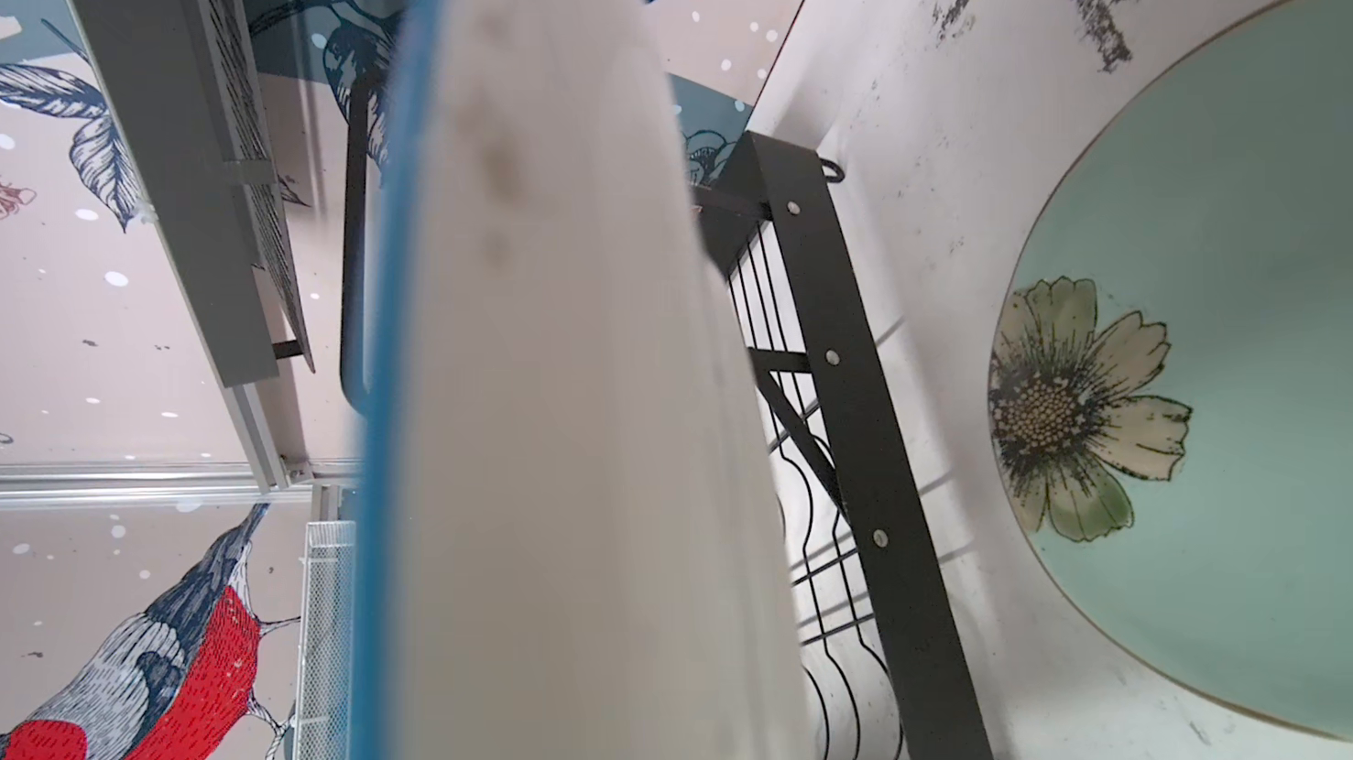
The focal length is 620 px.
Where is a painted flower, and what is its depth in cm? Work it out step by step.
Pixel: (1074, 418)
Edge pixels: (1048, 283), (1121, 527)
Size in pixels = √((1121 - 1048)² + (527 - 283)²) = 255 px
True size ≈ 9.5 cm
Depth = focal length × true size / size in pixels = 620 × 9.5 / 255 = 23.1 cm
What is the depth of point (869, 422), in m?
0.325
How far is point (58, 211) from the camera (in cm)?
50.0
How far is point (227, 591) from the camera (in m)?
0.771
